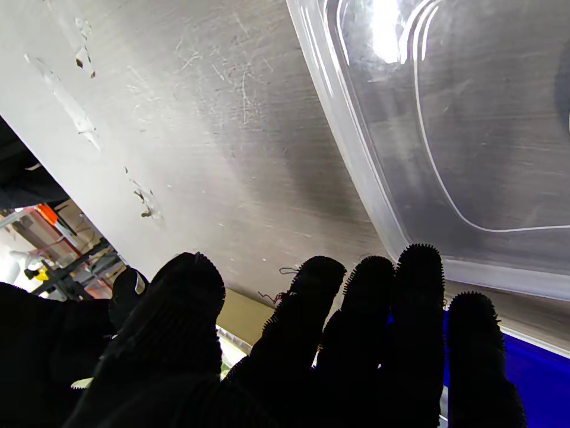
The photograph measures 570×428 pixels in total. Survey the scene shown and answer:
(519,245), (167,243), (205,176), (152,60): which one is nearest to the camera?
(519,245)

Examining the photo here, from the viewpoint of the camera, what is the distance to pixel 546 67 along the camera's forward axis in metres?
0.08

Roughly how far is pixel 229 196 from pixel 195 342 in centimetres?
18.8

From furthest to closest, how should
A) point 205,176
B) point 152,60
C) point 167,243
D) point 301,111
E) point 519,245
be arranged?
1. point 167,243
2. point 205,176
3. point 152,60
4. point 301,111
5. point 519,245

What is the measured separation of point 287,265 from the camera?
0.886ft

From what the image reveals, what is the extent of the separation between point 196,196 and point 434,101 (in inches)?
9.50

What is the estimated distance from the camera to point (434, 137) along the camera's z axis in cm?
11.6

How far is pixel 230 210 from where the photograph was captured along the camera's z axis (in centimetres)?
28.1

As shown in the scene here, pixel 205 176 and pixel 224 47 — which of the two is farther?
pixel 205 176

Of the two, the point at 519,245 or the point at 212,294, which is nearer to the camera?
the point at 212,294

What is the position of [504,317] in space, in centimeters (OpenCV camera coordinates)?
(10.2, 4.8, 14.1)

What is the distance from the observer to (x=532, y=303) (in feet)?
0.41

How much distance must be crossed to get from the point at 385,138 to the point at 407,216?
0.129 ft

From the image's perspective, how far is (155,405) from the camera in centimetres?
5.8

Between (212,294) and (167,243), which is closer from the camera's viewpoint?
(212,294)

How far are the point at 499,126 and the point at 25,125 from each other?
0.76m

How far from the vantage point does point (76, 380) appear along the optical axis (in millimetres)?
188

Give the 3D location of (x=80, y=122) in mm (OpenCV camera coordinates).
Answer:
(-237, -106, 403)

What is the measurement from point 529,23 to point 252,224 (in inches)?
8.46

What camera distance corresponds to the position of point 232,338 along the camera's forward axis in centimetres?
33.9

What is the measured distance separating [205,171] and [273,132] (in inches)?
4.04

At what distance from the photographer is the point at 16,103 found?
0.57 m

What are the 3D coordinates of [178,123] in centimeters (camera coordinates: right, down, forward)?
(-7.6, -6.5, 24.3)
